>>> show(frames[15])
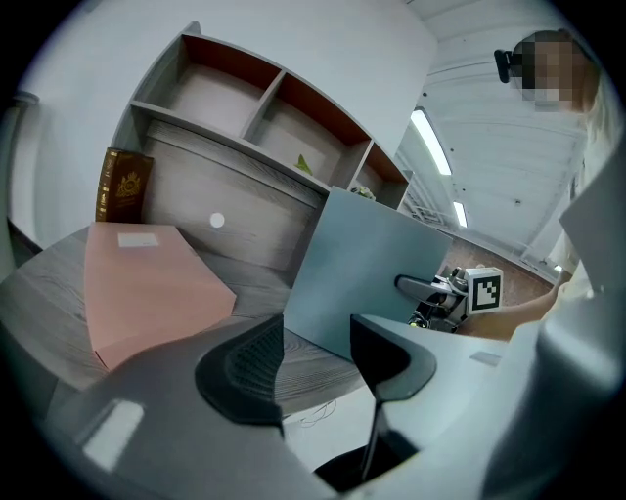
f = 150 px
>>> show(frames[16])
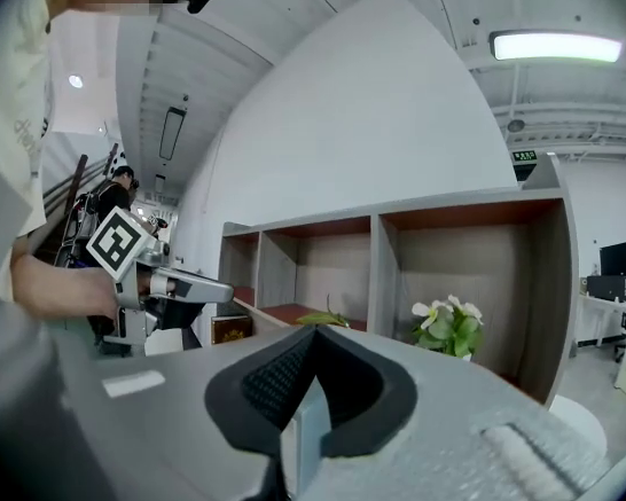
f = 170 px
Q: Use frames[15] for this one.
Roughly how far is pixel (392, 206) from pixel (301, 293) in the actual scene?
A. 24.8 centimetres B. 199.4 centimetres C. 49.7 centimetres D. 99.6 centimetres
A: C. 49.7 centimetres
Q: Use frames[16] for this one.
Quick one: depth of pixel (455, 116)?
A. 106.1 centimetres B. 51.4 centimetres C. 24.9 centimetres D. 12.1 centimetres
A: C. 24.9 centimetres
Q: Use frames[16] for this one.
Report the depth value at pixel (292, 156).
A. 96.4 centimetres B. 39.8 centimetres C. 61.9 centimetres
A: C. 61.9 centimetres
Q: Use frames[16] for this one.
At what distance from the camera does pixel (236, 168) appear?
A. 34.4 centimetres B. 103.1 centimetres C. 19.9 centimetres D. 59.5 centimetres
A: B. 103.1 centimetres
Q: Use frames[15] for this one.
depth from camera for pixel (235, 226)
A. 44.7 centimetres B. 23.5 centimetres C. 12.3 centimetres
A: A. 44.7 centimetres
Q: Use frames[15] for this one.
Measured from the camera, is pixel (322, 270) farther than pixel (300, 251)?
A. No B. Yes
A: A. No
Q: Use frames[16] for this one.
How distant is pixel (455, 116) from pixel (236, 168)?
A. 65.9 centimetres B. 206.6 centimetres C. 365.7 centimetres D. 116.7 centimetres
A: D. 116.7 centimetres
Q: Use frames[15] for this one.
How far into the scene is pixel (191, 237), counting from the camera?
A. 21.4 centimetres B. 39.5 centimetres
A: B. 39.5 centimetres
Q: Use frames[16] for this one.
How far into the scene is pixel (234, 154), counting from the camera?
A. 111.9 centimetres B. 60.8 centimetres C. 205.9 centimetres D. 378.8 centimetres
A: A. 111.9 centimetres
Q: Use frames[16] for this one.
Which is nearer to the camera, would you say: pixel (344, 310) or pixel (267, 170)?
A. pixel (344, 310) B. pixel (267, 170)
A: A. pixel (344, 310)
